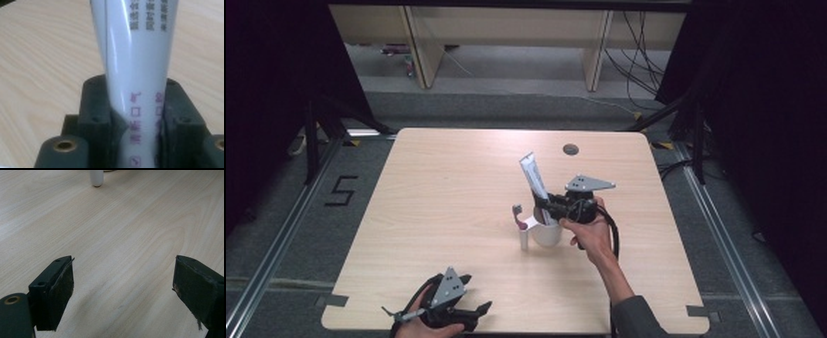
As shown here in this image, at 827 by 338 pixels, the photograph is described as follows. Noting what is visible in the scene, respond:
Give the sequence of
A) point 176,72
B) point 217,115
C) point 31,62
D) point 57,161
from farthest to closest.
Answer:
1. point 31,62
2. point 176,72
3. point 217,115
4. point 57,161

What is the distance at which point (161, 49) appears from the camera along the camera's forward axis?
0.265 ft

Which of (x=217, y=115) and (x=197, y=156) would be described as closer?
(x=197, y=156)

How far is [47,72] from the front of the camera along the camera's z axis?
1.073ft

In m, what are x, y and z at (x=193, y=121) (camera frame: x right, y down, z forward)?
(0.021, 0.010, 0.077)

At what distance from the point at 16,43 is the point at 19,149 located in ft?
0.600

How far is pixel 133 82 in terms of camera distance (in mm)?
81

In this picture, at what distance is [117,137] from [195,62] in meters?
0.235

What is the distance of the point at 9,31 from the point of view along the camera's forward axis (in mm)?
416

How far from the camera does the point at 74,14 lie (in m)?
0.424

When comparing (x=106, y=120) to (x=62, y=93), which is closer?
(x=106, y=120)

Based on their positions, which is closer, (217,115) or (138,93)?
(138,93)

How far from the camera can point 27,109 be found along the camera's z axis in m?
0.286

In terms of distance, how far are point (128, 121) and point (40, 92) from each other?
0.235 m

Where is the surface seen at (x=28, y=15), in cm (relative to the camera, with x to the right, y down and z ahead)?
(-13.0, -10.6, 44.7)

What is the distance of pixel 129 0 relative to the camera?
0.252ft

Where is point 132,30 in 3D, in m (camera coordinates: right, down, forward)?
(0.005, -0.014, 0.079)

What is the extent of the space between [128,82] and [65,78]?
0.784ft

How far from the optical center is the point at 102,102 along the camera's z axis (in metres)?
0.084

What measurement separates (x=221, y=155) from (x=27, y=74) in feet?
0.953

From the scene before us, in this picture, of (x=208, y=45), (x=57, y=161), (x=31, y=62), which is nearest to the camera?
(x=57, y=161)

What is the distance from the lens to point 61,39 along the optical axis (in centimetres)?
37.6

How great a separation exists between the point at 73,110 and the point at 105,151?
201mm
